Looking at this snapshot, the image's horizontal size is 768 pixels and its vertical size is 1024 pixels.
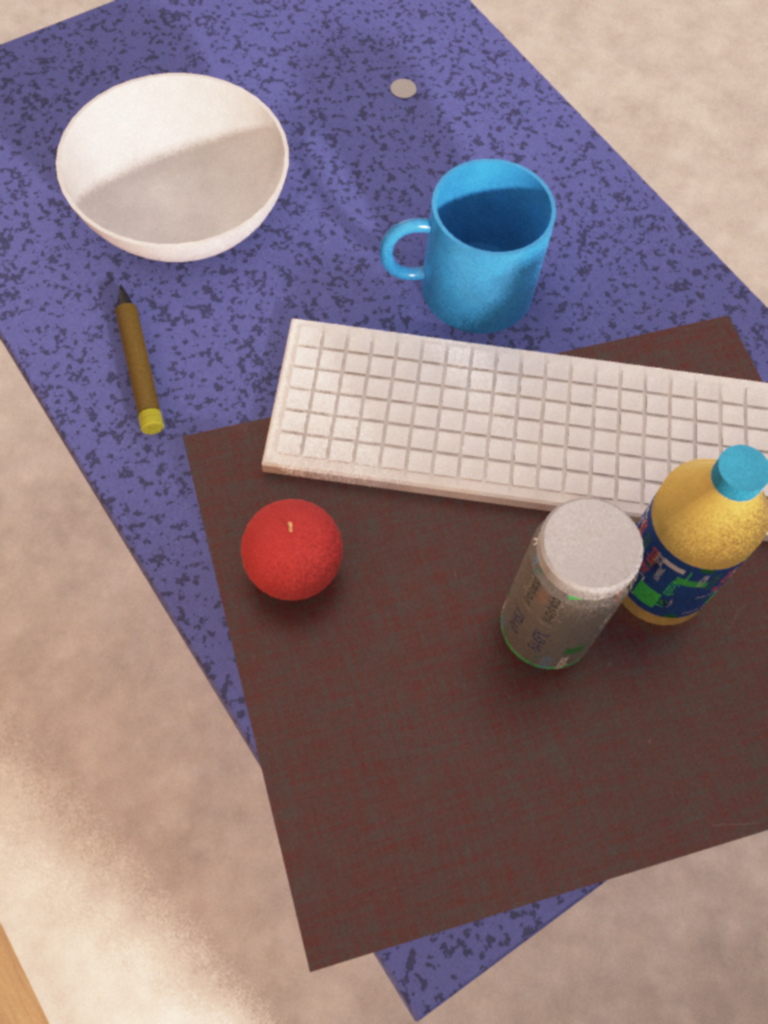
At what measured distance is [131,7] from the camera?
3.185 ft

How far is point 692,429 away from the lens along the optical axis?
0.782 metres

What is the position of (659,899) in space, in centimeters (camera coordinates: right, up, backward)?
(32.4, -45.6, -123.8)

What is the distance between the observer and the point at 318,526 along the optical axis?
0.688 meters

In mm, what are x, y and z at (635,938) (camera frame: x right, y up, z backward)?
(291, -493, -1218)

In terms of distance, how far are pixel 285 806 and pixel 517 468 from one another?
28.6cm

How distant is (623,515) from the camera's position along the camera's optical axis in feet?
1.992

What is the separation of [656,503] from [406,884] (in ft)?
0.921

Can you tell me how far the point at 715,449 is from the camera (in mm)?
775

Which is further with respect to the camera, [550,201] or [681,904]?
[681,904]

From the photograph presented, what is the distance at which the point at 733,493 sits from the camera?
59.3 cm

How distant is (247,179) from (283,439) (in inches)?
9.84

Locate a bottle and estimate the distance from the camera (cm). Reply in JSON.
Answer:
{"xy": [699, 533], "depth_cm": 62.1}

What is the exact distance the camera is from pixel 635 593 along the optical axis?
0.712 meters

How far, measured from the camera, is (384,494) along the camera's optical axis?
0.766 metres

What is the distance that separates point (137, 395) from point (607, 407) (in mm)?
349

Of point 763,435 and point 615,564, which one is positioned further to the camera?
point 763,435

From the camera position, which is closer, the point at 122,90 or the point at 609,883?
the point at 122,90

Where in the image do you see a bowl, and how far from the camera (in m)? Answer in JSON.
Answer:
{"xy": [173, 165], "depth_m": 0.883}
